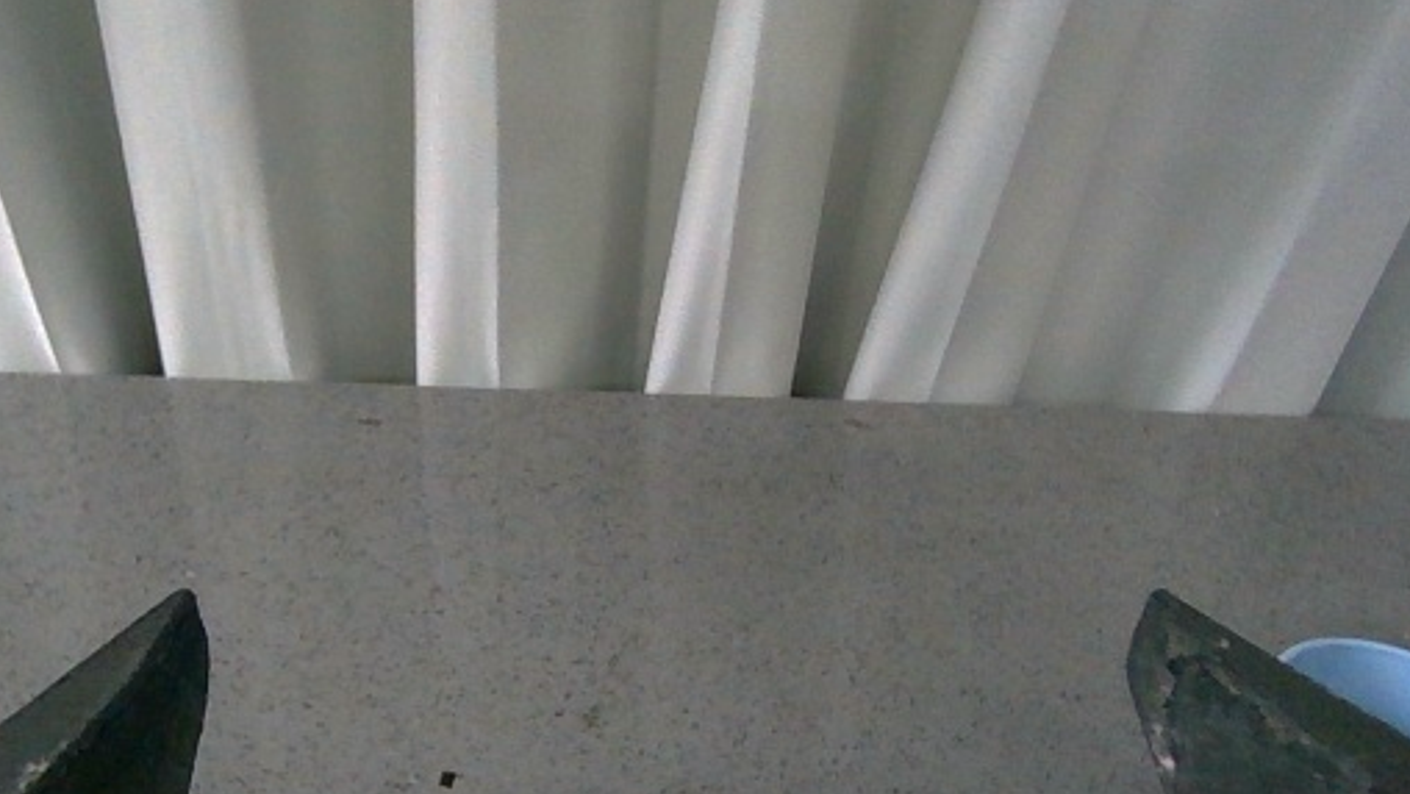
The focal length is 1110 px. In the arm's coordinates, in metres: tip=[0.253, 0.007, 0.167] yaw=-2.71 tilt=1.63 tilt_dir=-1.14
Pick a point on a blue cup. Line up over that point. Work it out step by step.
Blue cup: pixel (1386, 681)
Where the gripper would land: below the image
Error right in the image ≈ 0.253 m
Error up in the image ≈ 0.182 m
Image right, in the arm's axes = (cos(yaw), sin(yaw)) = (cos(-2.71), sin(-2.71)) = (-0.908, -0.418)
Image up, in the arm's axes = (-sin(yaw), cos(yaw)) = (0.418, -0.908)
Move = error right × image right + error up × image up = 0.253 × (-0.908, -0.418) + 0.182 × (0.418, -0.908) = (-0.154, -0.271) m
Target = tip + move = (0.253, 0.007) + (-0.154, -0.271) = (0.099, -0.264) m
Length of the move = √((-0.154)² + (-0.271)²) = 0.312 m
Lined up before moving (within 0.02 m)? 0.312 ≥ 0.02, so no
